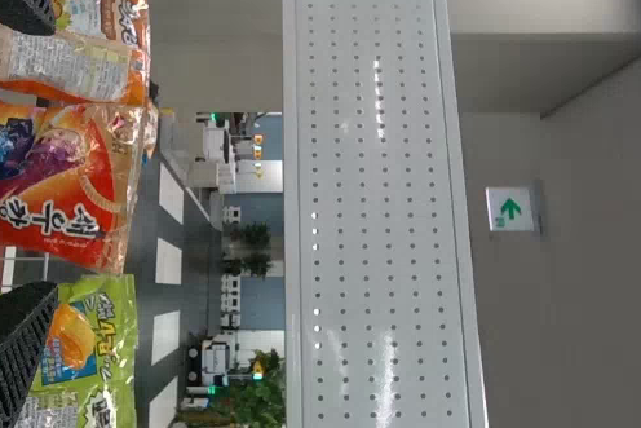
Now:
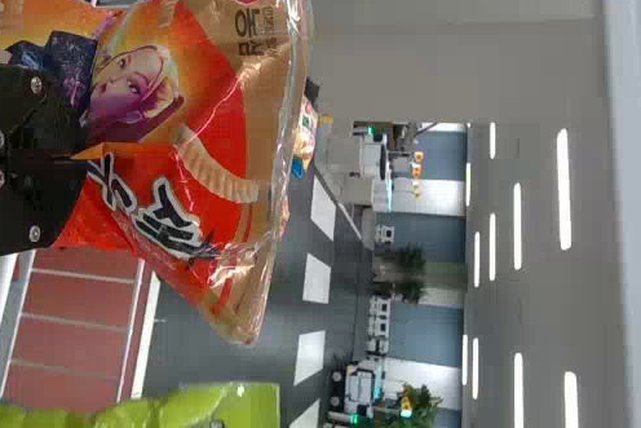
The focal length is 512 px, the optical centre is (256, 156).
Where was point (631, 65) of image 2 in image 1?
[292, 107]
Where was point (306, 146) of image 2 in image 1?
[150, 138]
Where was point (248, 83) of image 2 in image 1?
[112, 132]
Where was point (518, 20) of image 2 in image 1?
hidden
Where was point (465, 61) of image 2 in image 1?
[279, 64]
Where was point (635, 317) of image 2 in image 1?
[288, 220]
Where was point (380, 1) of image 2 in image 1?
[207, 14]
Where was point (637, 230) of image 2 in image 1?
[291, 183]
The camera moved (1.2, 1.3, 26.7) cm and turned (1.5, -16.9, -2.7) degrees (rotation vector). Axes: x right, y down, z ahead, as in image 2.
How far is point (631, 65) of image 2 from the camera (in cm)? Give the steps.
Match in image 1: (292, 107)
Lens distortion: small
With the camera's turn undone = (292, 107) rotated by (-1.5, 16.9, 2.7) degrees = (454, 123)
Disparity in x = 454 - 631 = -177 px
Pixels from centre = 454 - 256 = 198 px
Depth = (focal length * move right - pixels from centre * move ahead) / disparity = (512 * 1.2 - 198 * 26.7) / (-177) = (614.4 - 5286.6) / (-177) = -4672.2 / (-177) = 26.4 cm
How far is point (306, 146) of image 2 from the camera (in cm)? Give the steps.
Match in image 1: (150, 138)
Lens distortion: small
With the camera's turn undone = (150, 138) rotated by (-1.5, 16.9, 2.7) degrees = (303, 150)
Disparity in y = 150 - 146 = 4 px, too small to triangulate
Depth by eye ≈ 150.0 cm
